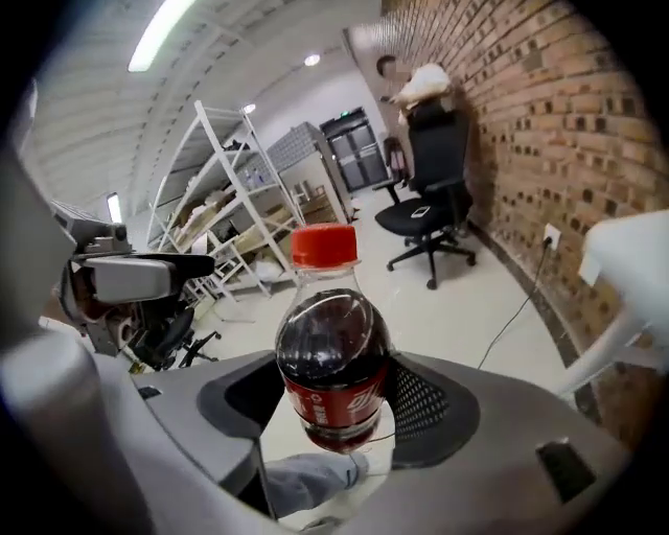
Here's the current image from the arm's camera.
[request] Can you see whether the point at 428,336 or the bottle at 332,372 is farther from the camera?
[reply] point at 428,336
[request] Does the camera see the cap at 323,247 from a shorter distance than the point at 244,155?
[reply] Yes.
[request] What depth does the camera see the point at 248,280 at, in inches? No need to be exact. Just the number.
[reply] 67
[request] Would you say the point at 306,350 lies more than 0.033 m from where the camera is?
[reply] Yes.
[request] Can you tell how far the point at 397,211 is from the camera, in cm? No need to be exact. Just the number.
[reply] 103
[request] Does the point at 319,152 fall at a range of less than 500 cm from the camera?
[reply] Yes.
